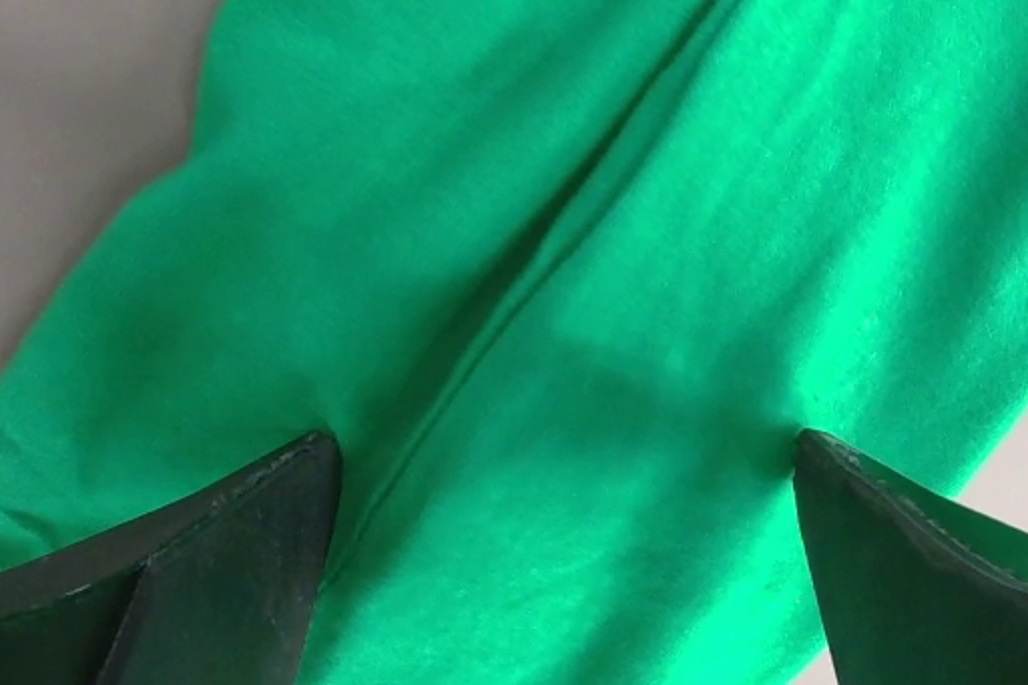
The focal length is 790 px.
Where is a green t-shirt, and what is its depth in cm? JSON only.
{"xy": [591, 181], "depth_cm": 12.4}
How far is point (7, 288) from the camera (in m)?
0.127
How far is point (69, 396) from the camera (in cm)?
12.8
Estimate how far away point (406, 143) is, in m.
0.120
